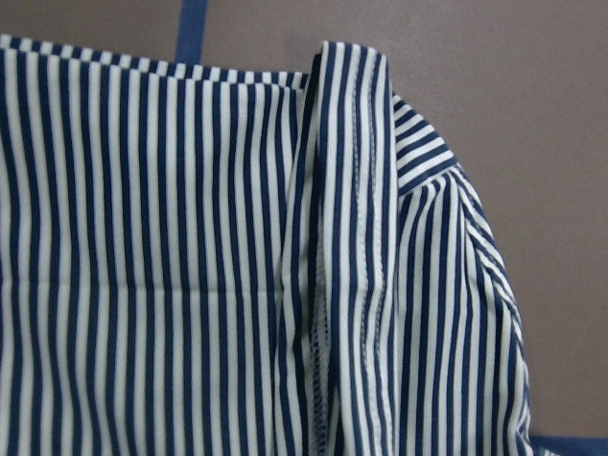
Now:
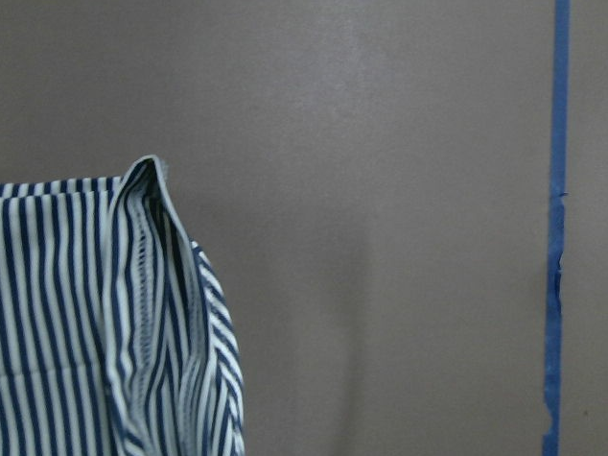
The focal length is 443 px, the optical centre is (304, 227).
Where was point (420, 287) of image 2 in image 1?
out of view
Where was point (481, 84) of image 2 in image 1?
out of view
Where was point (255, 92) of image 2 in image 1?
out of view
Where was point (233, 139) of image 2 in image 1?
out of view
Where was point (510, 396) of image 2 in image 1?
out of view
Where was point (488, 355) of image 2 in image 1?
out of view
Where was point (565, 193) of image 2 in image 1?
out of view
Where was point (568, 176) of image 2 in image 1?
out of view
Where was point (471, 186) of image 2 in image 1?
out of view
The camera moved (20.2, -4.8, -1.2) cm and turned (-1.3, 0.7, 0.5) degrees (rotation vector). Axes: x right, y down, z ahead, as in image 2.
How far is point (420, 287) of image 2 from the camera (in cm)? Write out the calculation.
Match in image 1: out of view, so can't triangulate
Depth ≈ 23.5 cm
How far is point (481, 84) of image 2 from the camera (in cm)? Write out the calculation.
Match in image 1: out of view, so can't triangulate
Depth ≈ 25.5 cm
